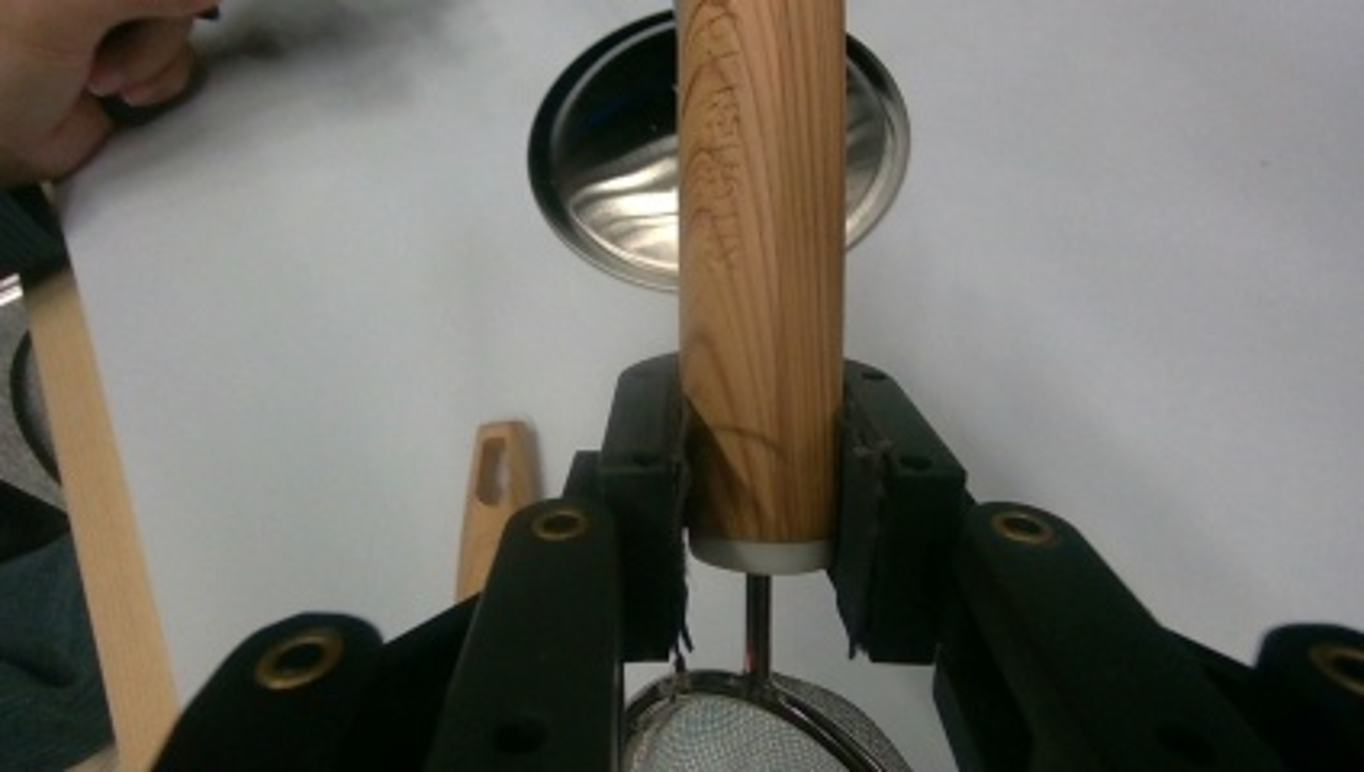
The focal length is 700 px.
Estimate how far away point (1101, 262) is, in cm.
23.7
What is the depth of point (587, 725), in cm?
4.8
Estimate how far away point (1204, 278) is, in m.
0.231
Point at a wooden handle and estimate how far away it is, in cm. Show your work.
Position in the image: (760, 46)
Edges: (683, 286), (841, 286)
Size in pixels = 841 - 683 = 158 px
Actual size ~ 2.0 cm
Depth = focal length * actual size / size in pixels = 700 * 2.0 / 158 = 8.9 cm
